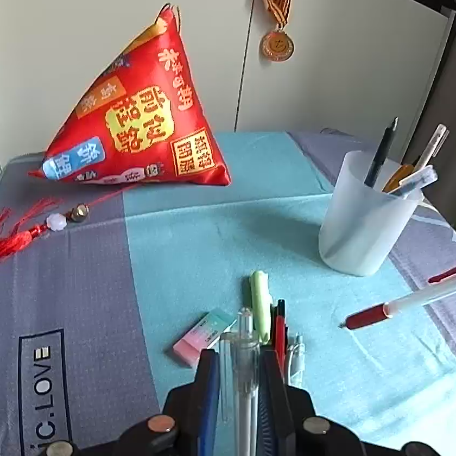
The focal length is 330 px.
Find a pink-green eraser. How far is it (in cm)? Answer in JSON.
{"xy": [207, 337], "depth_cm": 23.0}
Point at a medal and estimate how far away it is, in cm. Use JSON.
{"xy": [277, 45], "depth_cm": 53.4}
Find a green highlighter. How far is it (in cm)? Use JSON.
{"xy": [259, 302], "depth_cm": 25.8}
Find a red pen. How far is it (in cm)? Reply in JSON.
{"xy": [280, 329], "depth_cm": 24.2}
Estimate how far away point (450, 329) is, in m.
0.276
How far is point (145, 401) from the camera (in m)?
0.203
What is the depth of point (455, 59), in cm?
63.8
